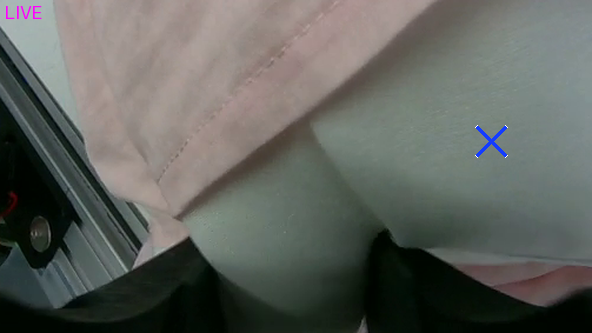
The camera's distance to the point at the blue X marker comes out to 8.7cm.
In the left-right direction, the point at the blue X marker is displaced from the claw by 3.9cm to the right.
